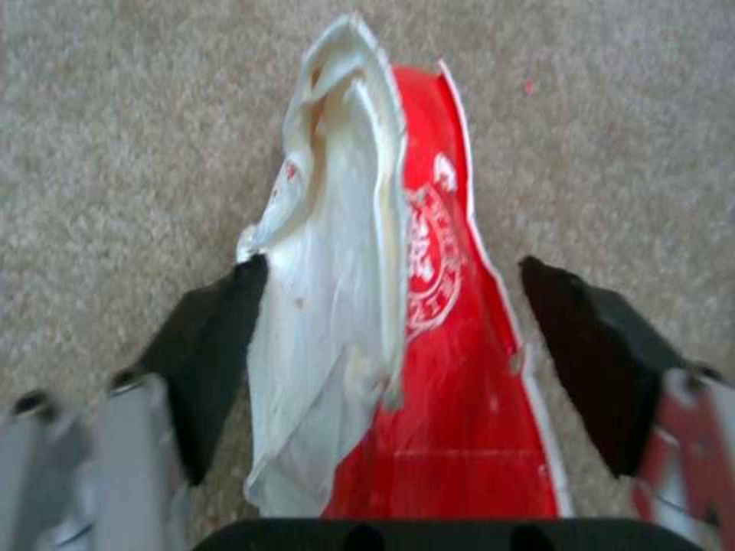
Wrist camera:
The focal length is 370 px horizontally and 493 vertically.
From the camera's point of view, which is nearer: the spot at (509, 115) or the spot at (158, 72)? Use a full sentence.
Of the spot at (509, 115) and the spot at (158, 72), the one in front from the camera's view is the spot at (158, 72).
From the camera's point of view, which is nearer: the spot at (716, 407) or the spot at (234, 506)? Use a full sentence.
Of the spot at (716, 407) and the spot at (234, 506), the one in front from the camera's view is the spot at (716, 407).
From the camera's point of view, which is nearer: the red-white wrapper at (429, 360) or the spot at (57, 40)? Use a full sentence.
Of the red-white wrapper at (429, 360) and the spot at (57, 40), the one in front from the camera's view is the red-white wrapper at (429, 360).
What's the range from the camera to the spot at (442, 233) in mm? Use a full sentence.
From the viewpoint of this photo, the spot at (442, 233) is 117 mm away.
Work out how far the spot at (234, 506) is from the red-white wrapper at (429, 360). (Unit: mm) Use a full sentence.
A straight line from the spot at (234, 506) to the red-white wrapper at (429, 360) would be 69 mm long.
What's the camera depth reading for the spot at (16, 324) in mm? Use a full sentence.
From the viewpoint of this photo, the spot at (16, 324) is 118 mm away.
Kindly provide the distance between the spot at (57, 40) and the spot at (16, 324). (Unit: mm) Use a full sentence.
In the real scene, the spot at (57, 40) and the spot at (16, 324) are separated by 93 mm, point to point.
